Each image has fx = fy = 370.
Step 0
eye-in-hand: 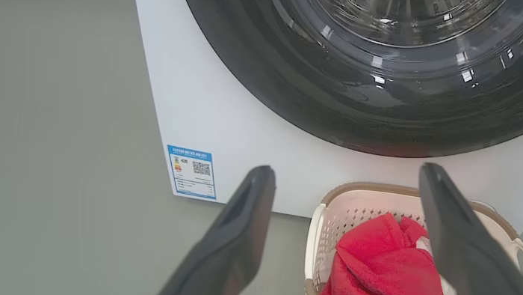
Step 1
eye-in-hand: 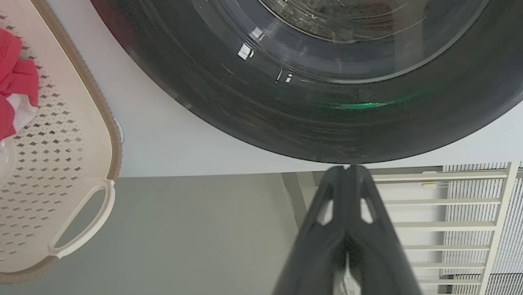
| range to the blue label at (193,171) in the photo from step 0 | 0.651 meters |
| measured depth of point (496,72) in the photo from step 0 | 0.380 meters |
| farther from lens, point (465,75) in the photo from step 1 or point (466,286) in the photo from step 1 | Point (466,286) in the photo from step 1 |
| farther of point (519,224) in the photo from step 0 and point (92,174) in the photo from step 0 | Point (92,174) in the photo from step 0 |
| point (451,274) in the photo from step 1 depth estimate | 2.081 meters |
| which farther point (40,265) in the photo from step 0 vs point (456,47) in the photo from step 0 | Point (40,265) in the photo from step 0 |
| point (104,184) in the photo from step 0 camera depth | 0.762 meters |
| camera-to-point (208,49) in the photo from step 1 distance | 0.421 meters |
